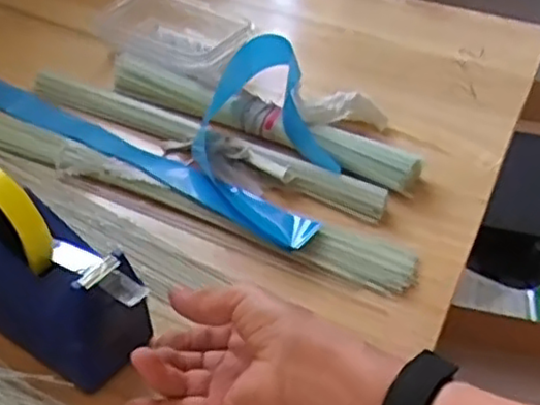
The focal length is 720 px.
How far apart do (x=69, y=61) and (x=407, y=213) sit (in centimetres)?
52.7

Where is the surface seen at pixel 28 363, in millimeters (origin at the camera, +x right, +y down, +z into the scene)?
(-179, 119, 527)

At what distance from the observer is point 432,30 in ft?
3.151

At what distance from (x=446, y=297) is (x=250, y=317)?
0.230 metres

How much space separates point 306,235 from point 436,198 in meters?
0.154

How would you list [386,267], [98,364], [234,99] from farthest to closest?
[234,99] → [386,267] → [98,364]

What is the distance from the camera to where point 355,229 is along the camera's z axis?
0.658 metres

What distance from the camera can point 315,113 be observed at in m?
0.728

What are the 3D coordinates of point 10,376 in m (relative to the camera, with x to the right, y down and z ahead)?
(-0.189, 0.127, 0.518)

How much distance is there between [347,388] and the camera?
389 millimetres

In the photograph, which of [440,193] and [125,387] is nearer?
[125,387]

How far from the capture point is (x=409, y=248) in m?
0.648

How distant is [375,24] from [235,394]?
2.302ft

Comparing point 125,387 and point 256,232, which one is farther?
point 256,232

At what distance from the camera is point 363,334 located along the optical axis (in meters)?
0.582

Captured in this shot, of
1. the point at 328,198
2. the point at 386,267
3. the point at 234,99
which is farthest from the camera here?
the point at 234,99

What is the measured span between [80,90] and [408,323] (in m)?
0.449

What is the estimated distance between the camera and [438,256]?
641 mm

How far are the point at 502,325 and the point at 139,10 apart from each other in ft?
2.421

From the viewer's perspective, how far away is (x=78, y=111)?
0.785m

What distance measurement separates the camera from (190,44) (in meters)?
0.875

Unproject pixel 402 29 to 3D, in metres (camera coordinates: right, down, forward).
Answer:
(0.178, -0.234, 0.984)

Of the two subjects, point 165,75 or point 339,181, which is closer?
point 339,181
